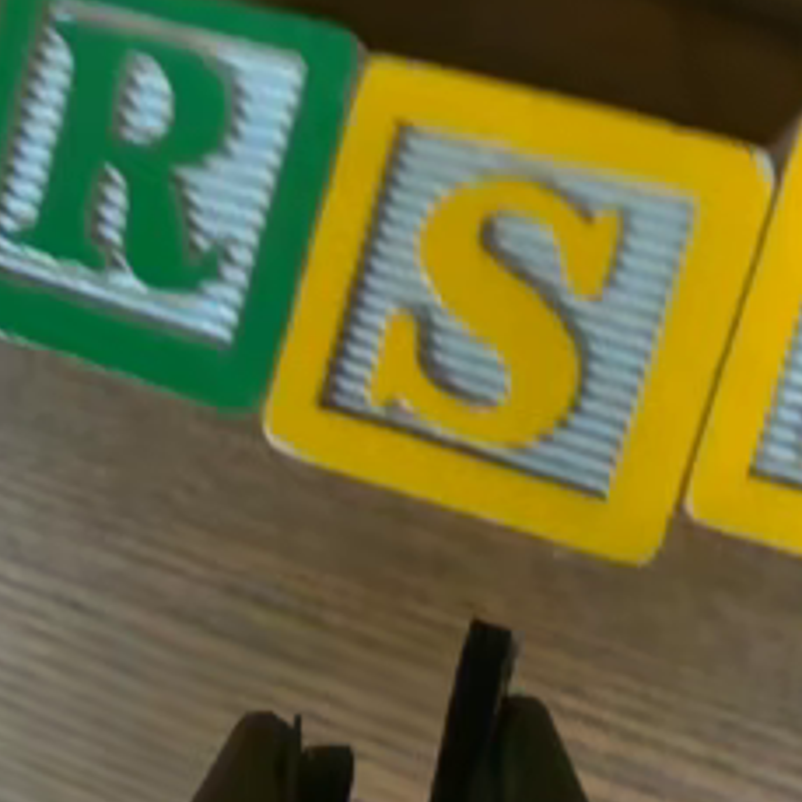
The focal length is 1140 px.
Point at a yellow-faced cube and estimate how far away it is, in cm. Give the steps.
Location: (534, 236)
Endpoints: (312, 245), (715, 363)
Span in pixels = √((715 − 312)² + (363 − 245)²) = 420 px
Actual span ≈ 3.0 cm
Depth = focal length × actual span ÷ span in pixels = 1140 × 3.0 ÷ 420 = 8.1 cm
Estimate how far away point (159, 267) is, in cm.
8.9
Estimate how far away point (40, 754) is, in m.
0.127
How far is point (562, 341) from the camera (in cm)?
8.1
